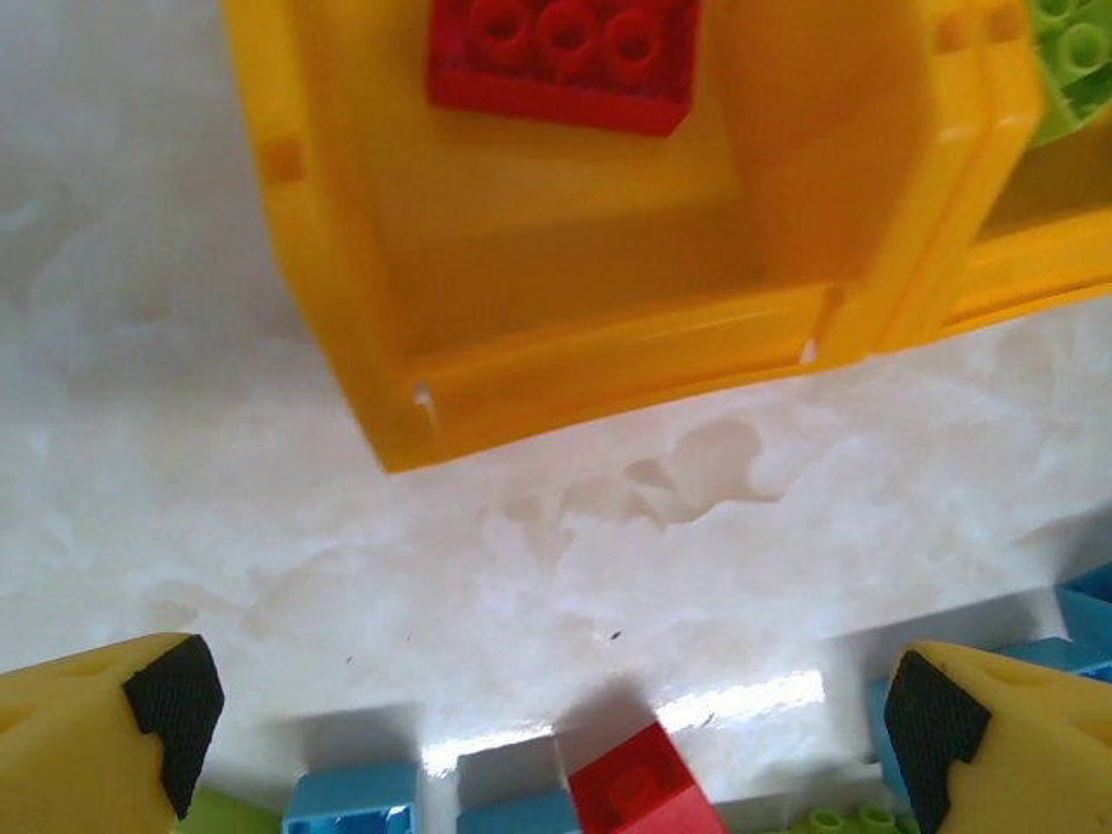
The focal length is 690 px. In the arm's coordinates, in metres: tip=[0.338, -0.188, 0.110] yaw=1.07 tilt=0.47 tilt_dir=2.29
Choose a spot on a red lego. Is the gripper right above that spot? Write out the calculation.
Red lego: pixel (565, 59)
Where the gripper would land: (490, 541)
Error right in the image ≈ 0.015 m
Error up in the image ≈ 0.119 m
Image right, in the arm's axes = (cos(yaw), sin(yaw)) = (cos(1.07), sin(1.07)) = (0.480, 0.877)
Image up, in the arm's axes = (-sin(yaw), cos(yaw)) = (-0.877, 0.480)
Move = error right × image right + error up × image up = 0.015 × (0.480, 0.877) + 0.119 × (-0.877, 0.480) = (-0.097, 0.070) m
New position = tip + move = (0.338, -0.188) + (-0.097, 0.070) = (0.241, -0.118) m
Distance to move = √((-0.097)² + 0.070²) = 0.120 m
Lined up (within 0.02 m)? 0.120 ≥ 0.02, so no
